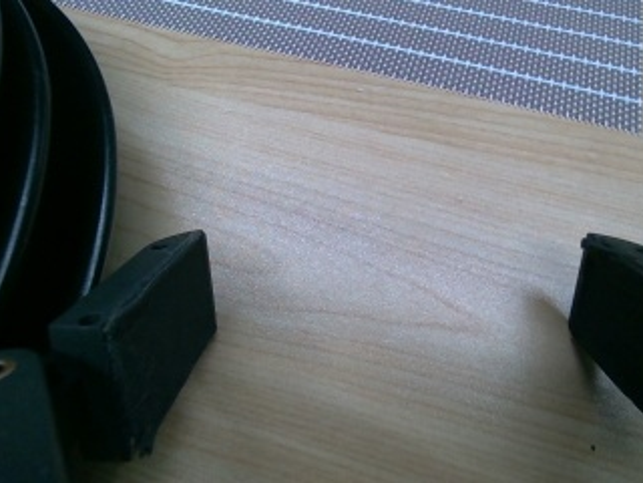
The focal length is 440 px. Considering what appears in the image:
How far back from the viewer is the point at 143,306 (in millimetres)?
68

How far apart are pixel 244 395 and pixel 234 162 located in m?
0.062

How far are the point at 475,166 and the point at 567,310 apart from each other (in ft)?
0.147

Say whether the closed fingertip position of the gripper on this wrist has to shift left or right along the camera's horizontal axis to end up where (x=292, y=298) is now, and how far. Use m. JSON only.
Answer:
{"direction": "left", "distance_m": 0.025}

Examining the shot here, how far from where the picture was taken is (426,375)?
0.094 metres

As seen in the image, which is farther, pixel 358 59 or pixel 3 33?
pixel 358 59

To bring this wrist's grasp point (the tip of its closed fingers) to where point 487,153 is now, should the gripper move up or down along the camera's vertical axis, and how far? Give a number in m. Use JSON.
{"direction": "up", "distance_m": 0.031}

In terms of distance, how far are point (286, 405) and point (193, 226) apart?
5.1 cm

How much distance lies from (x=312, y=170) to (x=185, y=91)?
0.049 meters

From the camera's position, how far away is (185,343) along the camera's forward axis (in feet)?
0.262

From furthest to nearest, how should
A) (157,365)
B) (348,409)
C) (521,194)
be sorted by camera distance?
(521,194) → (348,409) → (157,365)

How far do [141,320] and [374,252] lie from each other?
5.8 centimetres

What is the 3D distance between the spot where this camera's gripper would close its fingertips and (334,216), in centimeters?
2.0

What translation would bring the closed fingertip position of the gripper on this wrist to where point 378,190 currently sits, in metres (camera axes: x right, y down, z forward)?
(-0.003, -0.020, 0.005)

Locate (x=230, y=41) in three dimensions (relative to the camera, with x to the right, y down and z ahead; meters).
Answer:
(-0.030, -0.065, 0.145)

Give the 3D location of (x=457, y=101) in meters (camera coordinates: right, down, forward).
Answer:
(0.041, -0.042, 0.128)

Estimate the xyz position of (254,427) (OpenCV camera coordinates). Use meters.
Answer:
(-0.014, 0.039, 0.092)

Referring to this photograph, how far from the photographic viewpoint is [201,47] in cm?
14.5

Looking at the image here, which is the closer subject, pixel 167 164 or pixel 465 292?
pixel 465 292

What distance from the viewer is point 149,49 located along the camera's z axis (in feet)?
0.478

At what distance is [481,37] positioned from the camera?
0.458 ft

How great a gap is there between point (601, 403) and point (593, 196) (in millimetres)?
53

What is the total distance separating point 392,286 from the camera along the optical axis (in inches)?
4.09

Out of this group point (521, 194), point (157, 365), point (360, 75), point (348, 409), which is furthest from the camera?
point (360, 75)

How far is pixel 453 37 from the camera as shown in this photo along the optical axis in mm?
140

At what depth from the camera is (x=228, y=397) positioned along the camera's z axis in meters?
0.095
